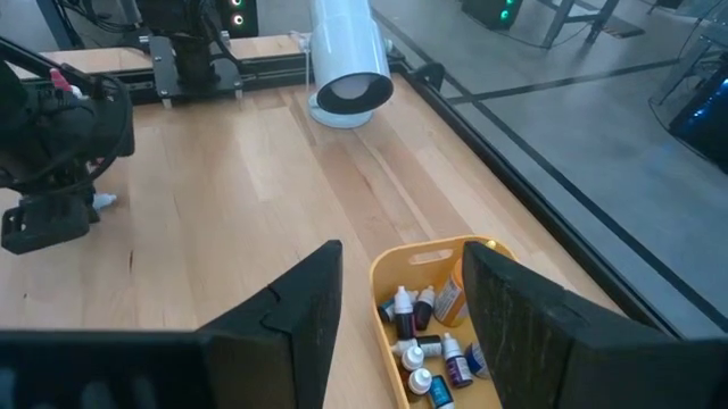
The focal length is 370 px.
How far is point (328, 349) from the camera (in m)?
0.089
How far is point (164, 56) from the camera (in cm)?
59.5
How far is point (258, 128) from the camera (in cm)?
55.4
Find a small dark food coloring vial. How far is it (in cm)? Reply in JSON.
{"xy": [403, 302], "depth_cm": 34.7}
